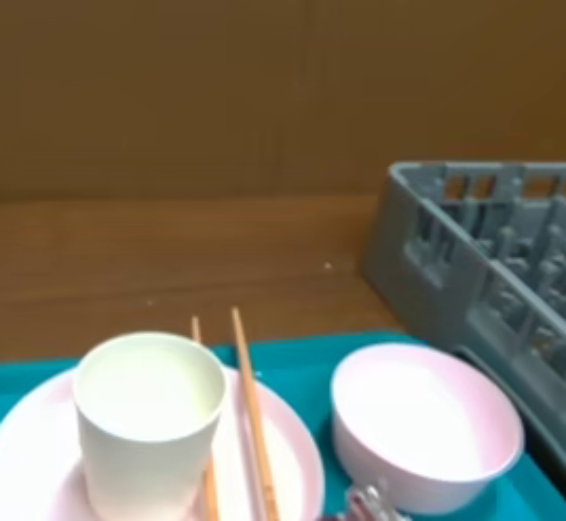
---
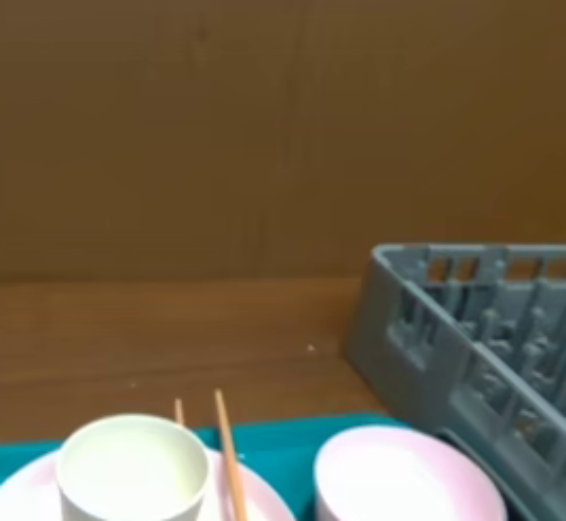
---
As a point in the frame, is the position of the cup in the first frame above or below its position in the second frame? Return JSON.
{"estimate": "above"}
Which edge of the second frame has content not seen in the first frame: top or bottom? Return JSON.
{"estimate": "top"}
